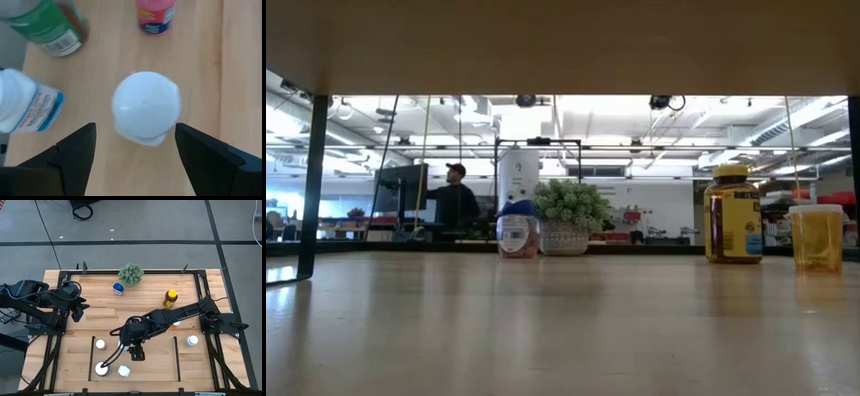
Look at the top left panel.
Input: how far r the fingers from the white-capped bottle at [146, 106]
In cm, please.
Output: around 2.2 centimeters
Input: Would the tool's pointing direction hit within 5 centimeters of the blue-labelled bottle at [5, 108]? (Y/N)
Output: N
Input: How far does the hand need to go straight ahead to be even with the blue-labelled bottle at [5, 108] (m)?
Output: around 0.017 meters
